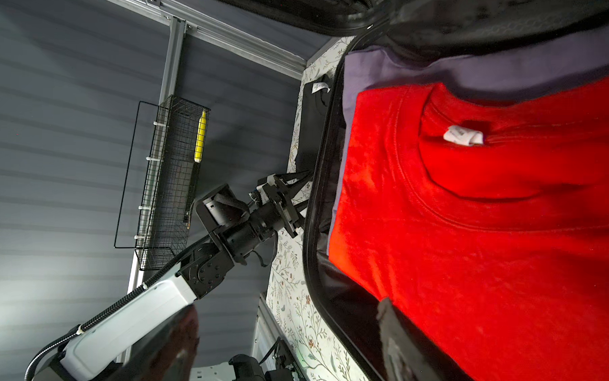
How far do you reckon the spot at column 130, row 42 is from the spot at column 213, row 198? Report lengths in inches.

20.0 inches

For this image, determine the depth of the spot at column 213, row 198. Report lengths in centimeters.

37.2 centimeters

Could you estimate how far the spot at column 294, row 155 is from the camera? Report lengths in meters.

0.693 meters

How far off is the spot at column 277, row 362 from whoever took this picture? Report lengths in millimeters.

567 millimeters

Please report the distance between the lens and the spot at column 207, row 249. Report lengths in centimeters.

38.0 centimeters

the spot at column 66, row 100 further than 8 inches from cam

yes

